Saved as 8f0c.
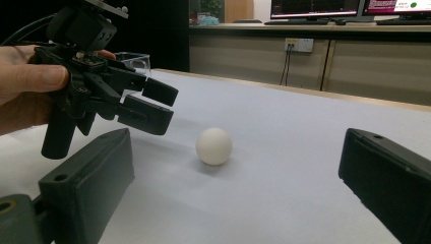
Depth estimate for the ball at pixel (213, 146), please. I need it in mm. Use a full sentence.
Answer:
The camera sees the ball at pixel (213, 146) at a depth of 226 millimetres.
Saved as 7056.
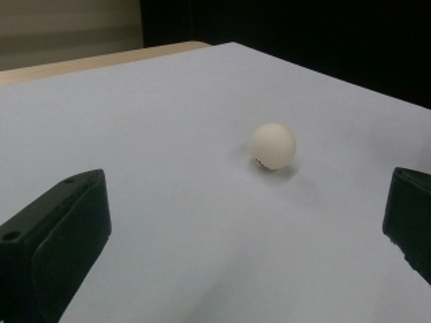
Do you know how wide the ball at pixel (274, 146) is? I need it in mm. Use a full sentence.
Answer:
The width of the ball at pixel (274, 146) is 39 millimetres.
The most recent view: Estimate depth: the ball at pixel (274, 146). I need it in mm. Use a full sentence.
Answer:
The estimated depth of the ball at pixel (274, 146) from the camera is 236 millimetres.
